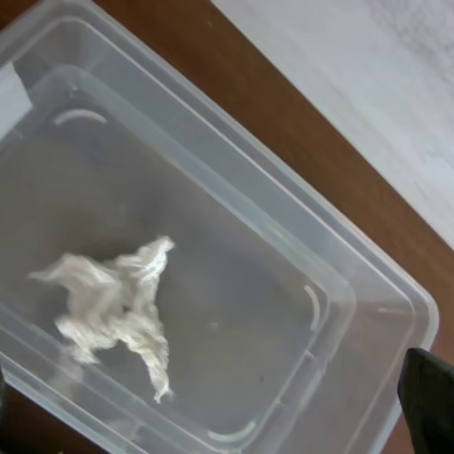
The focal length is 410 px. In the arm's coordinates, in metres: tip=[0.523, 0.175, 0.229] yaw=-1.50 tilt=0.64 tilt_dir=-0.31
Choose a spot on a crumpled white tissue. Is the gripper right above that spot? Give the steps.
Crumpled white tissue: pixel (116, 309)
Going straight down, the gripper lands at: (127, 313)
Gap right in the picture ≈ -0.008 m
Gap up in the picture ≈ 0.003 m
Picture right, in the arm's axes = (cos(yaw), sin(yaw)) = (cos(-1.50), sin(-1.50)) = (0.071, -0.997)
Picture up, in the arm's axes = (-sin(yaw), cos(yaw)) = (0.997, 0.071)
Move = gap right · picture right + gap up · picture up = -0.008 · (0.071, -0.997) + 0.003 · (0.997, 0.071) = (0.002, 0.008) m
Target = tip + move = (0.523, 0.175) + (0.002, 0.008) = (0.525, 0.183) m
Length of the move = √(0.002² + 0.008²) = 0.008 m
Lined up (within 0.02 m)? 0.008 < 0.02, so yes
